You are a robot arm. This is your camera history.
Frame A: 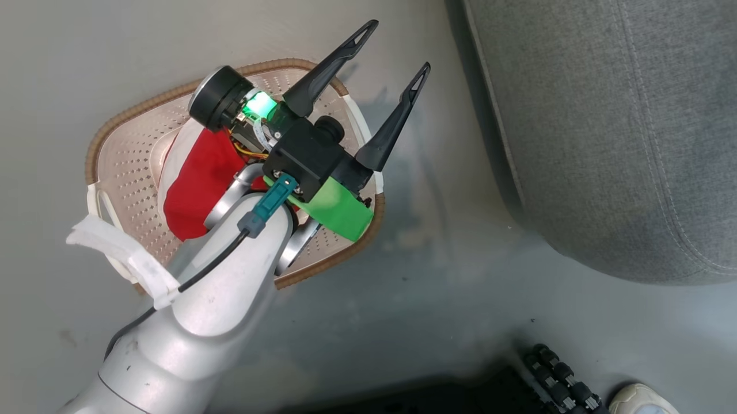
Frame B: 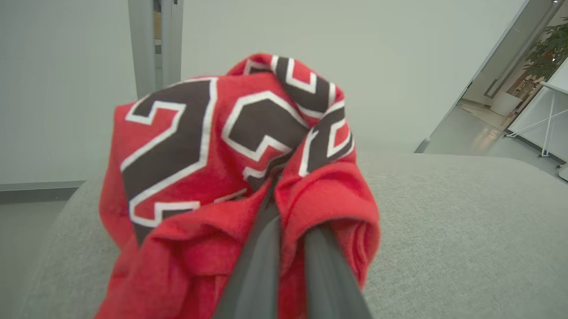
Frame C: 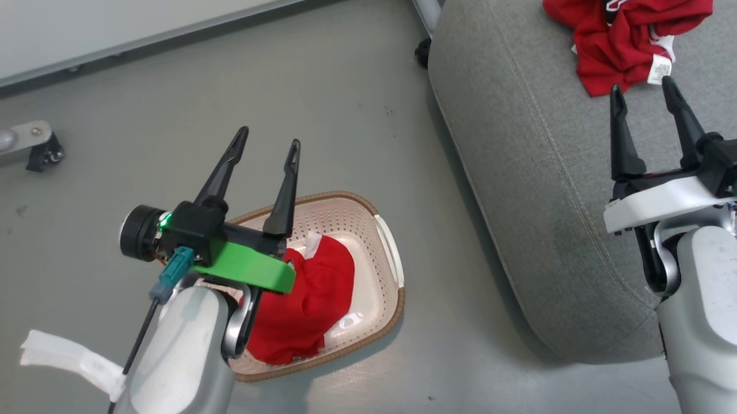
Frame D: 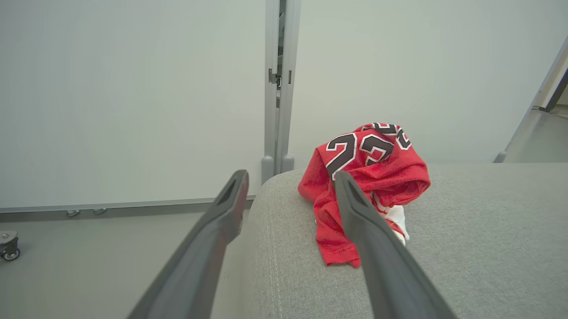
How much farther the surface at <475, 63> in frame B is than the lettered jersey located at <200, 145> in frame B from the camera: 63.3 cm.
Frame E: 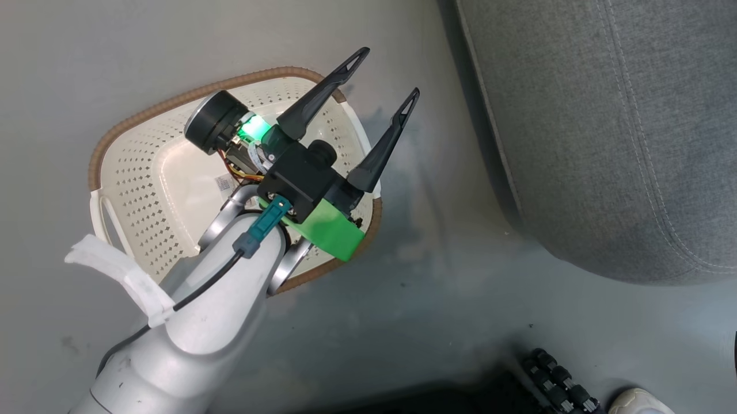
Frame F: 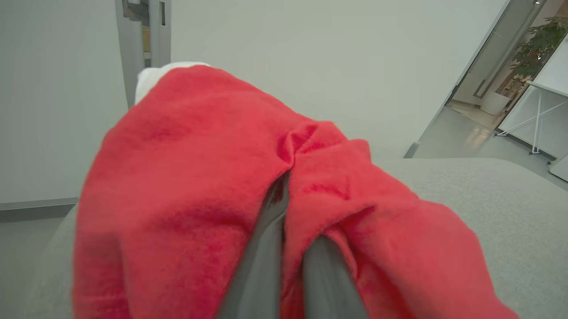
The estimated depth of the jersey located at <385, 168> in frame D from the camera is 23.9 cm.
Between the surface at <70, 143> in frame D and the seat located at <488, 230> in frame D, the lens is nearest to the seat located at <488, 230> in frame D.
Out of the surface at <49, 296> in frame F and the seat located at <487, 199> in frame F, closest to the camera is the surface at <49, 296> in frame F.
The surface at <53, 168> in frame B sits 43.8 cm from the camera.
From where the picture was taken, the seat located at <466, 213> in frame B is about 26.1 cm away.
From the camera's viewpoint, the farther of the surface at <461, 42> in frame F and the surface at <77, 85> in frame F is the surface at <461, 42> in frame F.
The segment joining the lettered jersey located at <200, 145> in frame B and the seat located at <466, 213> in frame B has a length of 31.9 cm.
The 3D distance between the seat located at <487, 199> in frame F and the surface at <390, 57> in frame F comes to 43.7 cm.
